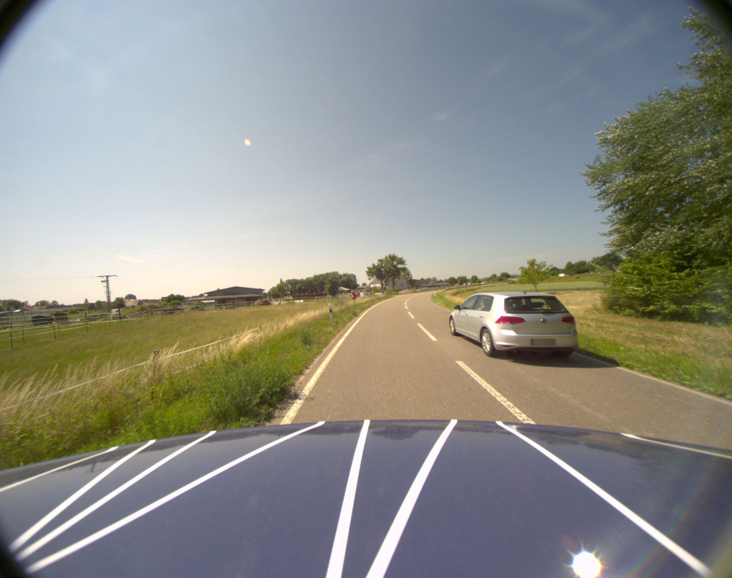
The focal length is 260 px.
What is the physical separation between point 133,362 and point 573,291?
191 feet

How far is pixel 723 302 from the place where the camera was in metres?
12.0

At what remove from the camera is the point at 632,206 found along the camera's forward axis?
44.0ft

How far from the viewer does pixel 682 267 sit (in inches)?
513

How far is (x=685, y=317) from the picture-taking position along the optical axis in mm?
12349

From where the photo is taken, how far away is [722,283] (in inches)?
421

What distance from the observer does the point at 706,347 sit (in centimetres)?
890

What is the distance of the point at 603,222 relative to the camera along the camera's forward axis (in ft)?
51.3

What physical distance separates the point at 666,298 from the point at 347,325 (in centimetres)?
1605

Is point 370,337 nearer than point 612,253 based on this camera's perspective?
Yes

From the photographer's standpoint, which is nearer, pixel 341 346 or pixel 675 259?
pixel 341 346

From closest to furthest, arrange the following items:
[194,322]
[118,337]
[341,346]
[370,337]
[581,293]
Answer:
[341,346]
[370,337]
[118,337]
[194,322]
[581,293]

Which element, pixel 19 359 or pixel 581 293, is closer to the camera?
pixel 19 359

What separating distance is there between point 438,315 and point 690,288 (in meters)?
11.6

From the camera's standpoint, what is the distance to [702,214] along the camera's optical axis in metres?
12.3

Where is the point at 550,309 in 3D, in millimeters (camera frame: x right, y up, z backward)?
(2814, -275, -3952)

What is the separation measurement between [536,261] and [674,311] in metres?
37.1

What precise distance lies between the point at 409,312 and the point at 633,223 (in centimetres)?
1353

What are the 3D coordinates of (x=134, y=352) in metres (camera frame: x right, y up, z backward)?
(-12.71, -3.32, -14.03)

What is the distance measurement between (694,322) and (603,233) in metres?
6.11

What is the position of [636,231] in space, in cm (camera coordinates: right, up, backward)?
(1432, 323, -1367)

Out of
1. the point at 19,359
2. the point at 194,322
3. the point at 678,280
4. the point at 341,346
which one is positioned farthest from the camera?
the point at 194,322

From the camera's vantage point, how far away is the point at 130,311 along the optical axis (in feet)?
177
